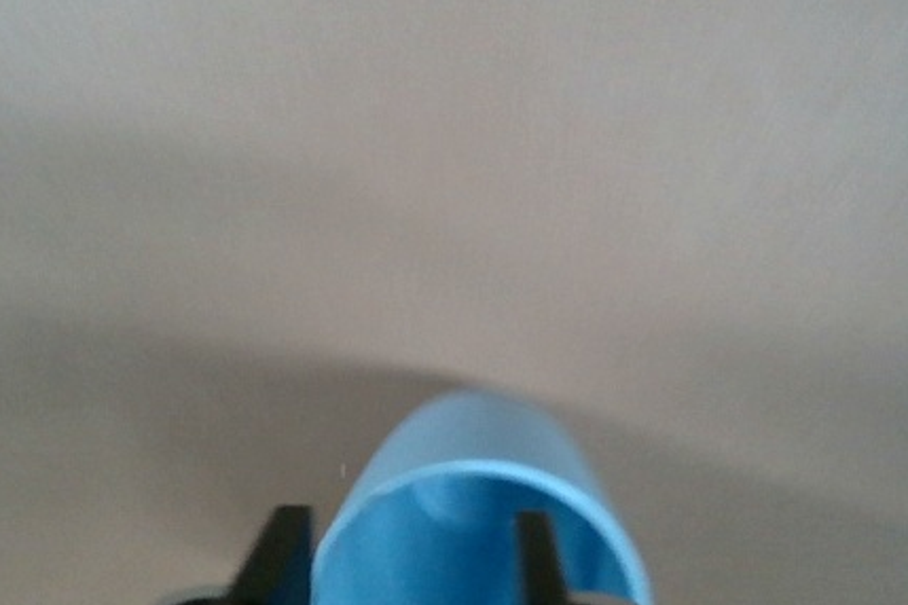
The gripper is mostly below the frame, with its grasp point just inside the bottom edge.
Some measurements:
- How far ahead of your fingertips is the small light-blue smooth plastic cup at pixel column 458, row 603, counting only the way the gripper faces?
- About 7.6 centimeters, forward only.
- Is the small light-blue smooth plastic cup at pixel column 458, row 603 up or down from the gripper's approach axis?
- You'd move down.
